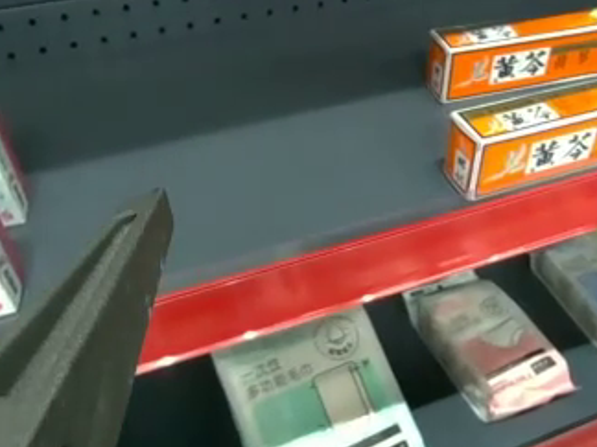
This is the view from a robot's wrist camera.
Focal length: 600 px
What is the depth value of the spot at pixel 505,35 (metres)?

0.438 m.

What is the distance between the camera and the spot at pixel 170,137 (metres)?

0.448 m.

Find the distance between the spot at pixel 133,140 and the camera. (in metres)

0.447 m.

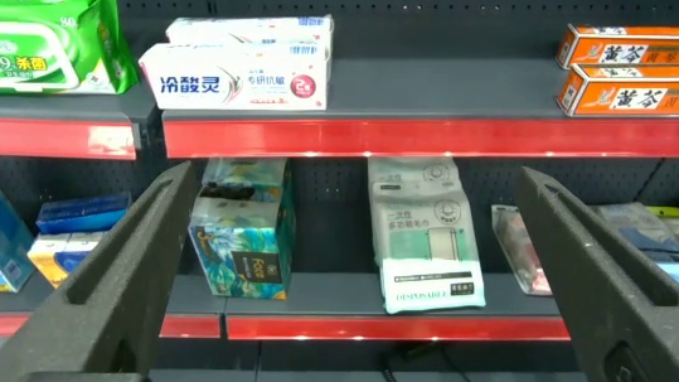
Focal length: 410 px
What is the depth value of the spot at pixel 389,182 (metres)?

0.777 m.

What is the distance between the camera and the spot at pixel 170,124 (metres)?

0.443 m.

Find the distance between the spot at pixel 272,187 and the camera. (in metres)

0.661 m.

